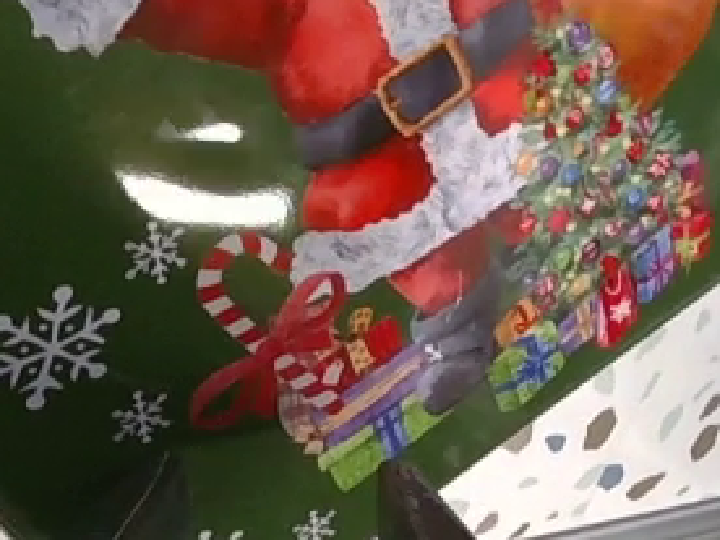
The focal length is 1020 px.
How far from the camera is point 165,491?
12.6 cm

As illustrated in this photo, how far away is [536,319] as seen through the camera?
0.587ft

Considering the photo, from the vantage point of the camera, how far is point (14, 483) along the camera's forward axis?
0.13 metres

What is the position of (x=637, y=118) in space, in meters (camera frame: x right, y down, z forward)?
(0.046, -0.025, 0.173)

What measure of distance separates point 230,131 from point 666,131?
8.4 cm

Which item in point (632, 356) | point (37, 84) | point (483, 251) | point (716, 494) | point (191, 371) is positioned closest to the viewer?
point (37, 84)

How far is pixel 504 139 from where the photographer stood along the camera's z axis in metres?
0.16

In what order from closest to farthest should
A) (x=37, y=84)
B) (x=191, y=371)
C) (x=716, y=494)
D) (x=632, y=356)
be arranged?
1. (x=37, y=84)
2. (x=191, y=371)
3. (x=632, y=356)
4. (x=716, y=494)

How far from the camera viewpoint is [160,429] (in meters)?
0.14

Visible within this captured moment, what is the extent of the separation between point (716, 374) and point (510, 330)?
233 mm

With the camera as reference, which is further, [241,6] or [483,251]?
[483,251]

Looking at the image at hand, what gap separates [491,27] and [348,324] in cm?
4.8

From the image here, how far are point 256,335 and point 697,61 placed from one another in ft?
0.29

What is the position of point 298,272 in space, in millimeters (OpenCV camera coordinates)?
(-9, 0, 146)

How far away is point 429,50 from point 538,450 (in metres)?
0.23

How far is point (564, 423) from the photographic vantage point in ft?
1.14

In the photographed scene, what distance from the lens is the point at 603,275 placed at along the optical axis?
0.18 meters

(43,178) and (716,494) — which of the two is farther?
(716,494)

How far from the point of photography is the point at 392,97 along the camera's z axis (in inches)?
5.59

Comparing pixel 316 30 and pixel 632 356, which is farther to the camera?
pixel 632 356

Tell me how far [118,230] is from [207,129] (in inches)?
0.67

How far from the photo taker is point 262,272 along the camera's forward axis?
0.14m

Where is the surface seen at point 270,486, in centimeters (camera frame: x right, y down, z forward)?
(-1.4, 3.4, 16.0)
